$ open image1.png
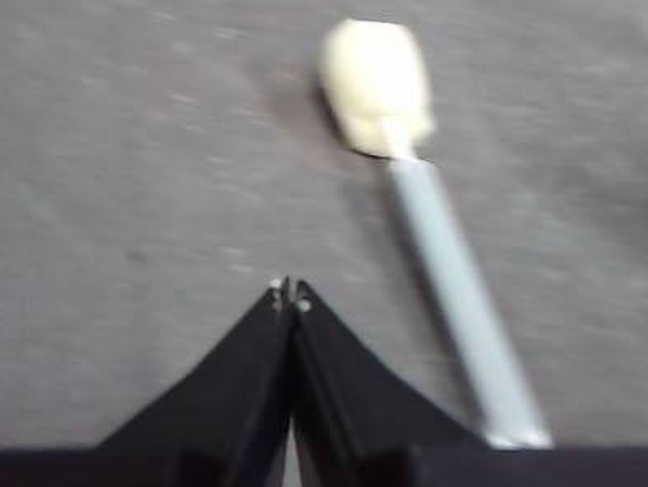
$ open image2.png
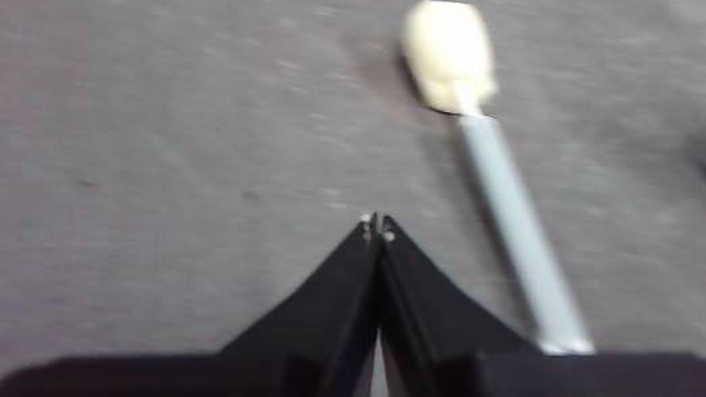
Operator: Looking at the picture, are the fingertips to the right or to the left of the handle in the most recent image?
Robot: left
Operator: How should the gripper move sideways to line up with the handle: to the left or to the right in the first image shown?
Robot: right
